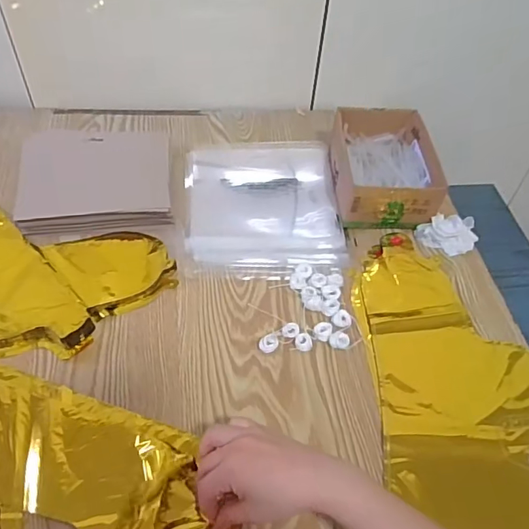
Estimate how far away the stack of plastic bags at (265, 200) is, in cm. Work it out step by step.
Edges: (185, 242), (346, 243)
Physical size ≈ 22.8 cm
Size in the image = sqrt((346 - 185)^2 + (243 - 242)^2) = 161 px
Focal length ≈ 490 px
Distance from the camera = focal length * physical size / size in the image = 490 * 22.8 / 161 = 69.4 cm
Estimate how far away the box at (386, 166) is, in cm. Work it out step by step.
Edges: (389, 109), (389, 228)
Physical size ≈ 16.6 cm
Size in the image = 228 - 109 = 119 px
Distance from the camera = focal length * physical size / size in the image = 490 * 16.6 / 119 = 68.4 cm
